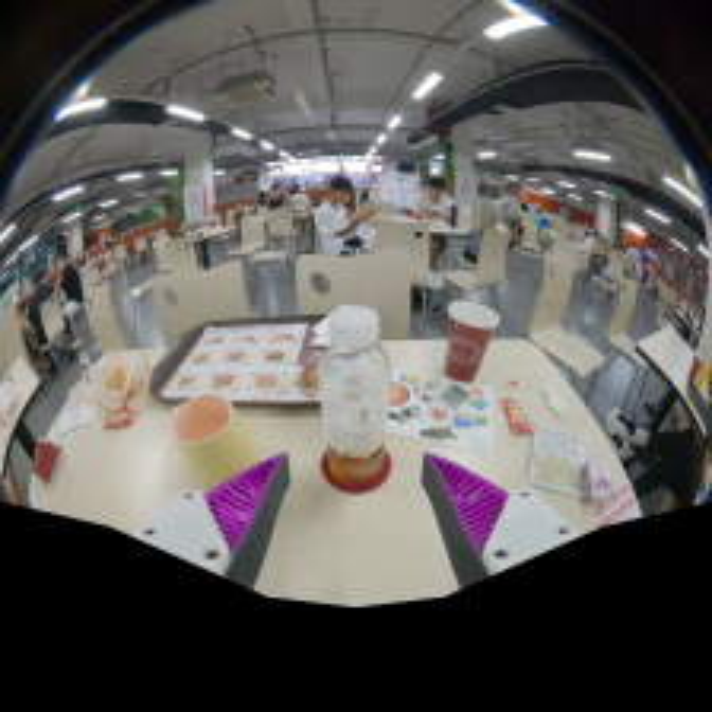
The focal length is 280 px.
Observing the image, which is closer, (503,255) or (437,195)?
(503,255)

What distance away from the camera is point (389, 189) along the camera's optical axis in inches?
264.54

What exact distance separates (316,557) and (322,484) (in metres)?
0.098

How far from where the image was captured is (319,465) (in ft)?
1.110

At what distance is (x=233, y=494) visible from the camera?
0.101m

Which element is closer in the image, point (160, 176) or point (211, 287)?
point (211, 287)

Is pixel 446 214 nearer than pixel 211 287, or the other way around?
pixel 211 287

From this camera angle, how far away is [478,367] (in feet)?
1.502

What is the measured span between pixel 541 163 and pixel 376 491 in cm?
898.9

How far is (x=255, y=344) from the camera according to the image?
1.869 feet

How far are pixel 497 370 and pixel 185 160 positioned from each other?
8.285 metres

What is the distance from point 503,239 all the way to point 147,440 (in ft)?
7.184

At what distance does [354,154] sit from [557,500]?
8.464 meters

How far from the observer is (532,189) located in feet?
18.089

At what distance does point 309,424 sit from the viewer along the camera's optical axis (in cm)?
39.9

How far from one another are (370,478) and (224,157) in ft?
28.608

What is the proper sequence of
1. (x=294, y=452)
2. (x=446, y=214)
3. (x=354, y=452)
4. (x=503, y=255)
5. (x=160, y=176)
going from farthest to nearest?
1. (x=160, y=176)
2. (x=446, y=214)
3. (x=503, y=255)
4. (x=294, y=452)
5. (x=354, y=452)

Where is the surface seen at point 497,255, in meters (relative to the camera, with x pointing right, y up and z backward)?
(1.013, 0.713, -1.723)

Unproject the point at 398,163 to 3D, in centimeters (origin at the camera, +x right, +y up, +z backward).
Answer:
(118.9, 536.2, -636.8)

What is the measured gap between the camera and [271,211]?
11.256 feet

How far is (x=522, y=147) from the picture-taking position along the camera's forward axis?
461.0 centimetres

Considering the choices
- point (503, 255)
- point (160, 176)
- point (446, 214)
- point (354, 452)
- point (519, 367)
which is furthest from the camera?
point (160, 176)

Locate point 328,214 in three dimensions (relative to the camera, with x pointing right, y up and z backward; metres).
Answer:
(-0.247, 1.264, -2.272)
